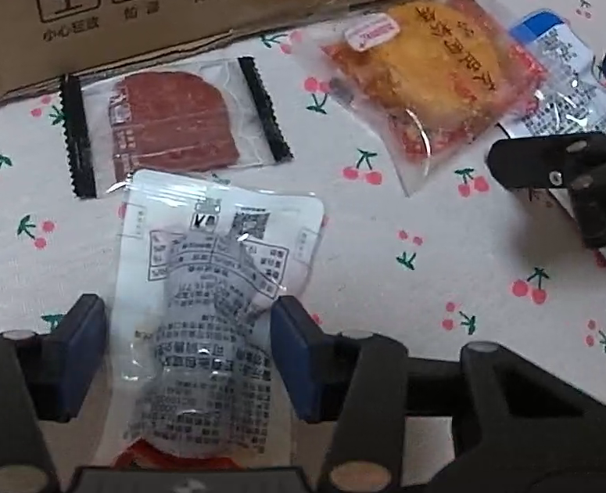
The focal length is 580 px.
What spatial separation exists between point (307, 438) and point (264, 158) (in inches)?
3.65

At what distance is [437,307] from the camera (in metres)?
0.185

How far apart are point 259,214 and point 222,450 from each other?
0.073m

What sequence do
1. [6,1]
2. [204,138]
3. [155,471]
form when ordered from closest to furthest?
[155,471] → [6,1] → [204,138]

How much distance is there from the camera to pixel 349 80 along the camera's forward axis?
20.7 centimetres

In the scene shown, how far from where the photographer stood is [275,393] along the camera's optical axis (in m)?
0.152

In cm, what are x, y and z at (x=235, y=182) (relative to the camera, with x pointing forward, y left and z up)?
(18.7, 2.2, 2.1)

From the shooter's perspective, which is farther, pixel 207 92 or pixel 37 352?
pixel 207 92

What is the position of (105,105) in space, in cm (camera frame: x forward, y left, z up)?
(18.8, 6.7, 4.8)

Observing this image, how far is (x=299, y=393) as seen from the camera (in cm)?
11.6

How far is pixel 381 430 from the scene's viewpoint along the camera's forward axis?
77 mm

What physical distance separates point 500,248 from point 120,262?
12.8 cm

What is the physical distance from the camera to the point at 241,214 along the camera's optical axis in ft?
0.579

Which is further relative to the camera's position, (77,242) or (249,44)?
(249,44)

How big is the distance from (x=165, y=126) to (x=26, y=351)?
108 millimetres

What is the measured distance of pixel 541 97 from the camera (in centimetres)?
22.0

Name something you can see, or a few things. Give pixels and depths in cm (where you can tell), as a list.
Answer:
- dried-meat packet [173, 123]: 18.8 cm
- clear bag [431, 84]
- blue-topped packet [564, 84]: 22.8 cm
- white printed packet [212, 279]: 15.3 cm

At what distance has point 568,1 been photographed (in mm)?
276
